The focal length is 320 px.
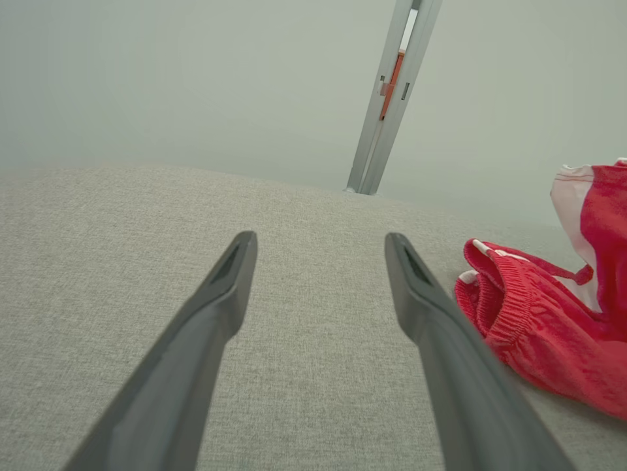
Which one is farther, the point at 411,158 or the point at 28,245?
the point at 411,158

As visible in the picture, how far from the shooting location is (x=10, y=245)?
25.2 cm

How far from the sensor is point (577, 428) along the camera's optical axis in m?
0.217

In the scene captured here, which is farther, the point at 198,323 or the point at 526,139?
the point at 526,139

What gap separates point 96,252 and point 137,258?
3.5 centimetres

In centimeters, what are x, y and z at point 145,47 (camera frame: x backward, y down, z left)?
(-60.1, -37.2, 33.2)

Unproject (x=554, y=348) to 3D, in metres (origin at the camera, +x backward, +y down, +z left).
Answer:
(-0.208, 0.075, -0.159)

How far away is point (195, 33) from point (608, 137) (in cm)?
96.2

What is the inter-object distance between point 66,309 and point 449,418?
0.811 feet

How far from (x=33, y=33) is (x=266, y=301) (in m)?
0.749

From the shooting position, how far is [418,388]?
218 mm

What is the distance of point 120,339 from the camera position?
0.669ft

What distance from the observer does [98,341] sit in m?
0.200

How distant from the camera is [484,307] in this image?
9.97 inches

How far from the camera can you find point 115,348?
19.9 cm

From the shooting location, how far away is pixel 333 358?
223mm

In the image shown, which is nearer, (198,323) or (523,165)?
(198,323)
